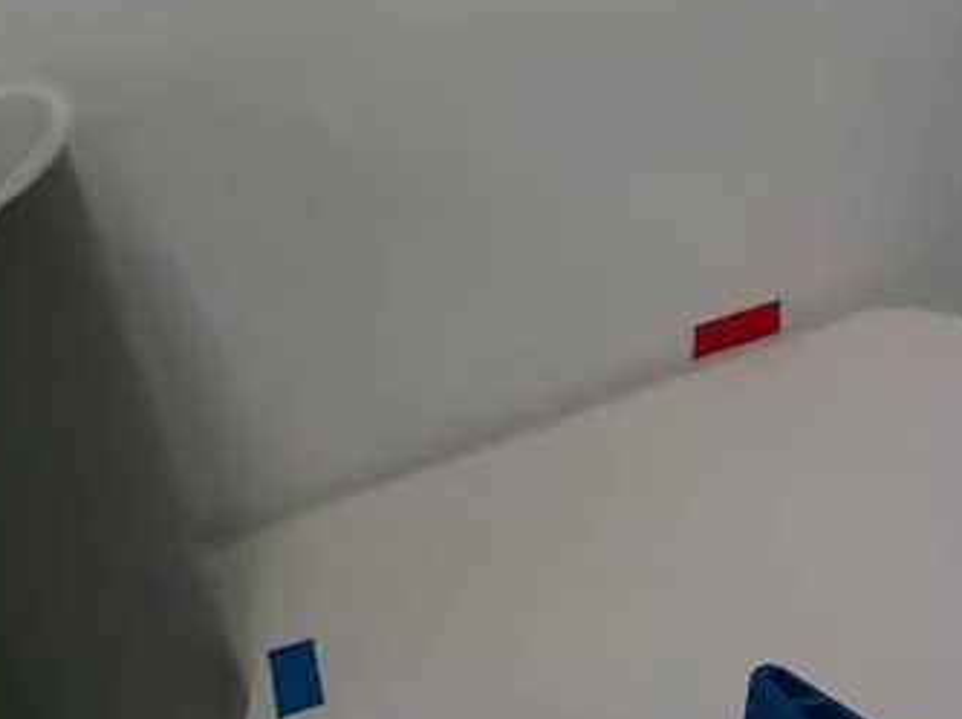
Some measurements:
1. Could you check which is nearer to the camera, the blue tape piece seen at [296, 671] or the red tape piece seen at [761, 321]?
the blue tape piece
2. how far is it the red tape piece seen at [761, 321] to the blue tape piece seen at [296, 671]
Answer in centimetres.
27.8 centimeters
